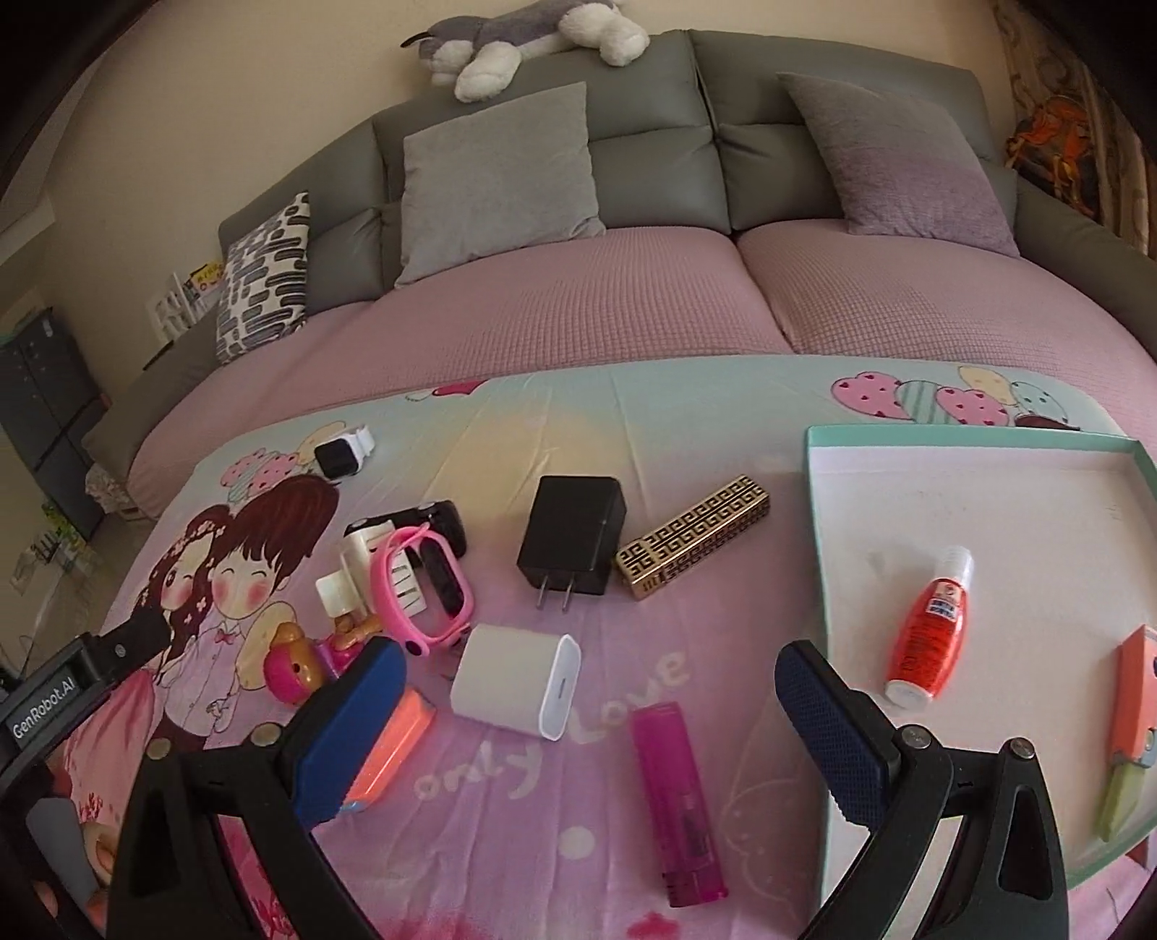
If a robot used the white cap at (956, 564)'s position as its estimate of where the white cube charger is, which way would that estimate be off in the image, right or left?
right

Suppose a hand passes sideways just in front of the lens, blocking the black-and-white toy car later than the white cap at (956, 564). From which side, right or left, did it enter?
right

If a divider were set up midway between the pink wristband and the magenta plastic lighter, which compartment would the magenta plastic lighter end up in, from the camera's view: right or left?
right

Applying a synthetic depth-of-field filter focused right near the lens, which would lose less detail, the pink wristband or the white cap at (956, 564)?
the white cap

